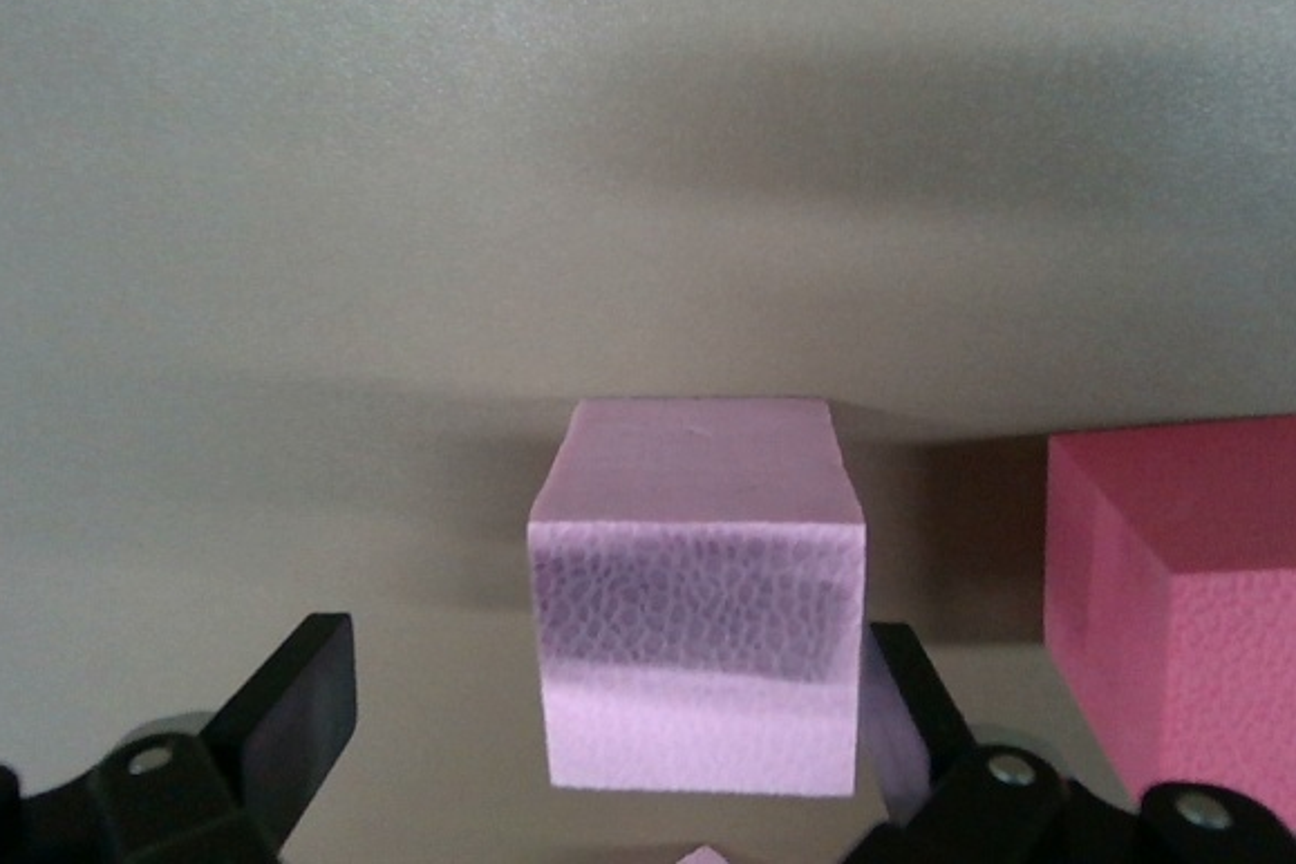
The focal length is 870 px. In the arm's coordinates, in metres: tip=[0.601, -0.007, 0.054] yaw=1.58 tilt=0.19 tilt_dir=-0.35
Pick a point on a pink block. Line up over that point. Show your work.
Pink block: at (701, 598)
Where the gripper would land: (610, 664)
Error right in the picture ≈ 0.017 m
Error up in the picture ≈ 0.020 m
Picture right, in the arm's axes = (cos(yaw), sin(yaw)) = (cos(1.58), sin(1.58)) = (-0.009, 1.000)
Picture up, in the arm's axes = (-sin(yaw), cos(yaw)) = (-1.000, -0.009)
Move = error right × picture right + error up × picture up = 0.017 × (-0.009, 1.000) + 0.020 × (-1.000, -0.009) = (-0.020, 0.017) m
New position = tip + move = (0.601, -0.007) + (-0.020, 0.017) = (0.581, 0.010) m
Distance to move = √((-0.020)² + 0.017²) = 0.026 m
Lined up before moving (within 0.02 m)? 0.026 ≥ 0.02, so no
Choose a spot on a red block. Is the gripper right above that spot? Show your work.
Red block: at (1218, 607)
Where the gripper would land: (610, 664)
Error right in the picture ≈ 0.109 m
Error up in the picture ≈ 0.014 m
Picture right, in the arm's axes = (cos(yaw), sin(yaw)) = (cos(1.58), sin(1.58)) = (-0.009, 1.000)
Picture up, in the arm's axes = (-sin(yaw), cos(yaw)) = (-1.000, -0.009)
Move = error right × picture right + error up × picture up = 0.109 × (-0.009, 1.000) + 0.014 × (-1.000, -0.009) = (-0.015, 0.109) m
New position = tip + move = (0.601, -0.007) + (-0.015, 0.109) = (0.586, 0.102) m
Distance to move = √((-0.015)² + 0.109²) = 0.110 m
Lined up (within 0.02 m)? 0.110 ≥ 0.02, so no
